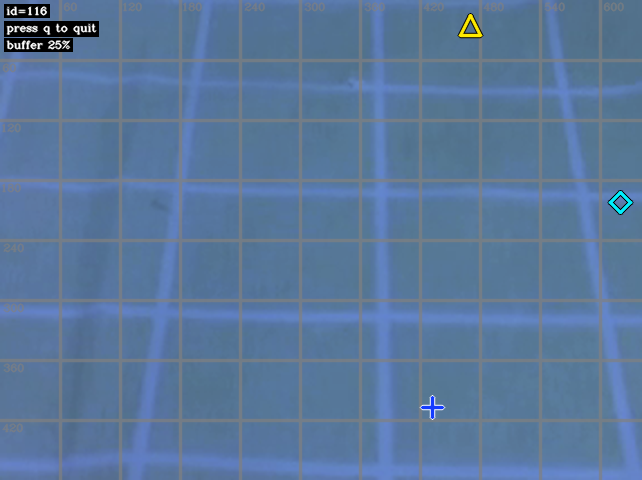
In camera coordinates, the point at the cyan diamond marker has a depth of 319 millimetres.
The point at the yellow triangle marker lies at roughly 371 millimetres from the camera.
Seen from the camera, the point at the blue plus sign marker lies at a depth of 278 millimetres.
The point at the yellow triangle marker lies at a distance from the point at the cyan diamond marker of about 78 millimetres.
